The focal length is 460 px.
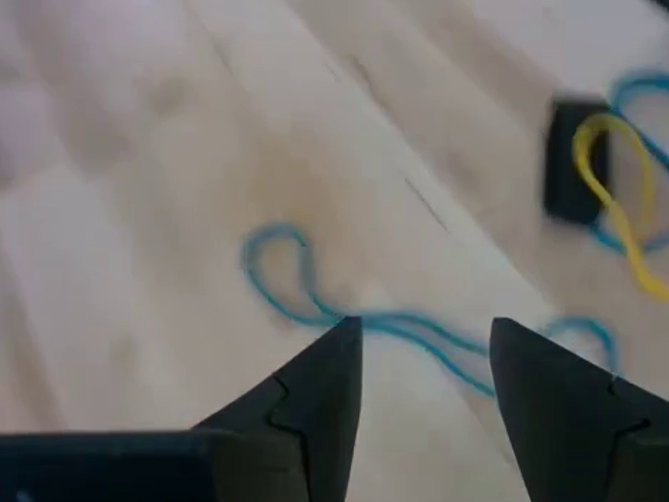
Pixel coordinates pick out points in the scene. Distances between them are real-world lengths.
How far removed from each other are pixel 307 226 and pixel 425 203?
0.169 feet

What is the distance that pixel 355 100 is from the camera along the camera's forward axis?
0.732 ft

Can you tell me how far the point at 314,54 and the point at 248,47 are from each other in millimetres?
37

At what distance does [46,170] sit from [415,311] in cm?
19.7

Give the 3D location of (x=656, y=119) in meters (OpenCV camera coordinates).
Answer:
(0.139, -0.057, 0.184)

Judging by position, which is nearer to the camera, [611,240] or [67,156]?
[611,240]

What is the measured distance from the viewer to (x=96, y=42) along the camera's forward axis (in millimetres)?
278

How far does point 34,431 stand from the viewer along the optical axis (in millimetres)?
197

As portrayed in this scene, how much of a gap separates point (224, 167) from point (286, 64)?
0.07 metres

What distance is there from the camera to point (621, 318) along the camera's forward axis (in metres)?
0.16

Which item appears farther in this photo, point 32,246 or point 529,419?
point 32,246

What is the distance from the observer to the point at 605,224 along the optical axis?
170mm

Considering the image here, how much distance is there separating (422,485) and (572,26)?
0.711ft

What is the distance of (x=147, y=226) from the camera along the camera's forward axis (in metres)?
0.22

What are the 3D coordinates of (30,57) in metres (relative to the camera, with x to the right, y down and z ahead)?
(-0.172, -0.110, 0.283)

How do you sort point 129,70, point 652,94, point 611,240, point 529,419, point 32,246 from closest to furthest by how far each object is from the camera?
point 529,419 < point 611,240 < point 652,94 < point 32,246 < point 129,70

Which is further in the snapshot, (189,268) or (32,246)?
(32,246)

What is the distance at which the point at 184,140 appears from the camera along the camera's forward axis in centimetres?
23.5

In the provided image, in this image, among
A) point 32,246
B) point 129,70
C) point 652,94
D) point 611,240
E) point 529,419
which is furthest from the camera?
point 129,70

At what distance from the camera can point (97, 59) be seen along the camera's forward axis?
27.2cm

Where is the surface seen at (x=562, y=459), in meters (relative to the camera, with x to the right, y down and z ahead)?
(0.036, 0.033, 0.068)

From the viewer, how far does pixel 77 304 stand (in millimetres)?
210

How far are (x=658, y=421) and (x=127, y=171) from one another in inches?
9.27
